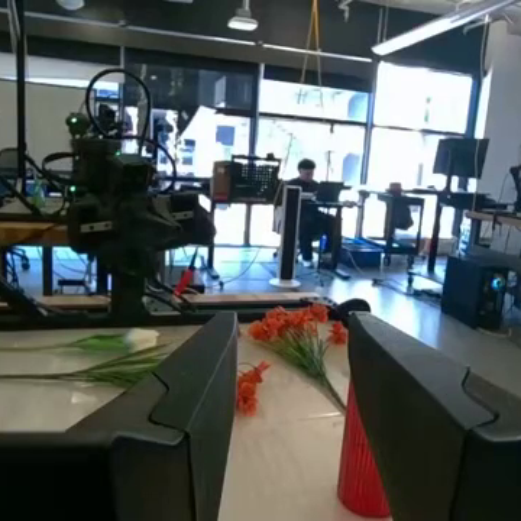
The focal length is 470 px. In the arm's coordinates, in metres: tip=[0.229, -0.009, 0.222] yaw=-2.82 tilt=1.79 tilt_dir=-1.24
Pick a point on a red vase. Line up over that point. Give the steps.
Red vase: at (363, 498)
Spot straight below the gripper: below the image
Error right in the image ≈ 0.082 m
Error up in the image ≈ 0.232 m
Image right, in the arm's axes = (cos(yaw), sin(yaw)) = (cos(-2.82), sin(-2.82)) = (-0.949, -0.316)
Image up, in the arm's axes = (-sin(yaw), cos(yaw)) = (0.316, -0.949)
Move = error right × image right + error up × image up = 0.082 × (-0.949, -0.316) + 0.232 × (0.316, -0.949) = (-0.005, -0.246) m
New position = tip + move = (0.229, -0.009) + (-0.005, -0.246) = (0.224, -0.255) m
Length of the move = √((-0.005)² + (-0.246)²) = 0.246 m
Already lined up (within 0.02 m)? 0.246 ≥ 0.02, so no
